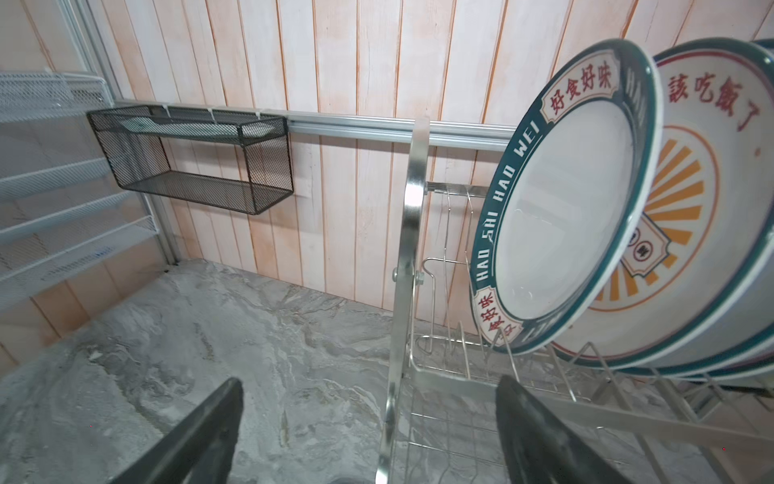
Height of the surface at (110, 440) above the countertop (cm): 0
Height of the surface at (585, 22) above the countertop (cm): 49
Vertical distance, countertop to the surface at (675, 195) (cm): 39
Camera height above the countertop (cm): 44
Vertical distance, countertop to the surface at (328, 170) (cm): 28
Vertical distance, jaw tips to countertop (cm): 35
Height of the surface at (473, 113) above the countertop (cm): 39
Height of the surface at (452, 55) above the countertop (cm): 46
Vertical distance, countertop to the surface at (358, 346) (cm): 0
